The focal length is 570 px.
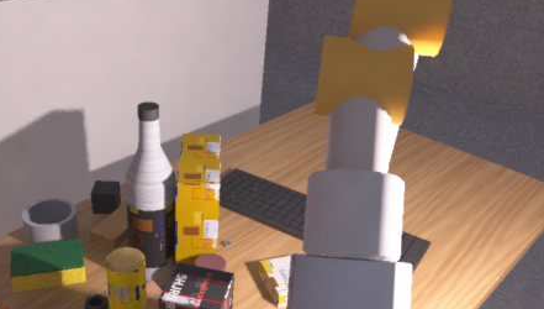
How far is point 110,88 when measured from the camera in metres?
1.36

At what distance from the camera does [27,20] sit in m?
1.14

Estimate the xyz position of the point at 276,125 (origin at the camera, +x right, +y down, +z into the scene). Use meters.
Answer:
(0.010, -0.072, 1.481)

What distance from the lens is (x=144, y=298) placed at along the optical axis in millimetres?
789

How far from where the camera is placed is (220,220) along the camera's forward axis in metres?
1.09

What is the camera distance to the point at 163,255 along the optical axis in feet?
2.90

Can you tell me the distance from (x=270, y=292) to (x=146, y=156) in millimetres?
301

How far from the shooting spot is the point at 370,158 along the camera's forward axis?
390mm

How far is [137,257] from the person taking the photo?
0.76 meters

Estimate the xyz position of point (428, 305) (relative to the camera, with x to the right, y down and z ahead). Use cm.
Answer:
(25.3, 24.6, 93.0)

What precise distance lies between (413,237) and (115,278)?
22.39 inches

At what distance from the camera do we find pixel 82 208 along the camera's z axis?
3.553 feet

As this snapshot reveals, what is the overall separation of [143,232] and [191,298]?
0.27 meters

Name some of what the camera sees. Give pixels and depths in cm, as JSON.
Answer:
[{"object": "sponge", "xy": [47, 265], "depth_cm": 87.5}, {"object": "bottle", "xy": [152, 199], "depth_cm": 82.8}]
